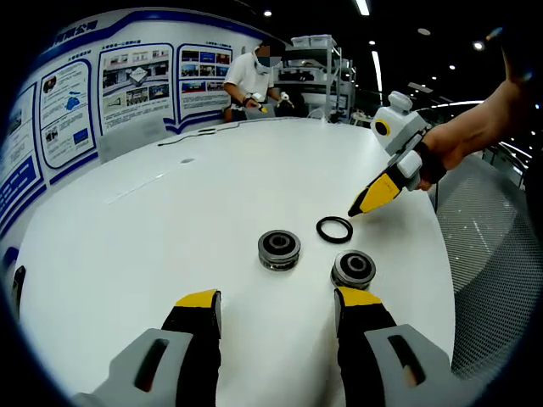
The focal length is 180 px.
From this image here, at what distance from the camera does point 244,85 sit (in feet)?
4.06

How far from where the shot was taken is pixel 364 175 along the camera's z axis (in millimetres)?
376

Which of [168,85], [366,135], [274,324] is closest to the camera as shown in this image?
[274,324]

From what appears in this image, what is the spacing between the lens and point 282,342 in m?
0.11

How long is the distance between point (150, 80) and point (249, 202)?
2.20 metres

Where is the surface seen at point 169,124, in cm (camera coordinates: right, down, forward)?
(-131.3, -103.7, 176.6)

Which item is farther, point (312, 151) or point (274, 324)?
point (312, 151)

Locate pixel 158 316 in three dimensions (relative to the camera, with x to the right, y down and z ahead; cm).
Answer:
(-10.2, 9.5, 10.9)

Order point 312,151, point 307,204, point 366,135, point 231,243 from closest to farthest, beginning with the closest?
1. point 231,243
2. point 307,204
3. point 312,151
4. point 366,135

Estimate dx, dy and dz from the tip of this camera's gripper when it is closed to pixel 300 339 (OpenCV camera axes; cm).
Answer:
(1.6, 4.1, -0.8)

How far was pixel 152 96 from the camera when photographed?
1382 mm

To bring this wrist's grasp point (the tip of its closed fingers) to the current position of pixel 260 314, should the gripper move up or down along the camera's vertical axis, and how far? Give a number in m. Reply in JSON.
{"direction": "down", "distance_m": 0.028}

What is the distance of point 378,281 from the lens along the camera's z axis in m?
0.15

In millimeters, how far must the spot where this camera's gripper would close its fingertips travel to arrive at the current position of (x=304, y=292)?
40

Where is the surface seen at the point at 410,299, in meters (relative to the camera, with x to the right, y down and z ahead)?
(0.134, 0.092, 0.123)

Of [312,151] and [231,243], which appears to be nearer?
[231,243]

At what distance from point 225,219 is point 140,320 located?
0.539 ft

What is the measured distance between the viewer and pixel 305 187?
311 millimetres

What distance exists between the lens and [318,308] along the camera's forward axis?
0.13 m

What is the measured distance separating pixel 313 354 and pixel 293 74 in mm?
2841

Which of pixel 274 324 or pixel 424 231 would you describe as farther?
pixel 424 231

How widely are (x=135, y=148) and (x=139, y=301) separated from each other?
968 mm

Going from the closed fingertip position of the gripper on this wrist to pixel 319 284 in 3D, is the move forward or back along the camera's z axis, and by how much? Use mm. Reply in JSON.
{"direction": "forward", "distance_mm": 35}

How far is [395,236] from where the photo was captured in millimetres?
204

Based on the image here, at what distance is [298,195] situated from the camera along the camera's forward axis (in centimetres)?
28.8

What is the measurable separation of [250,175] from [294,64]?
156.01 inches

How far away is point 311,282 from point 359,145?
2.263 ft
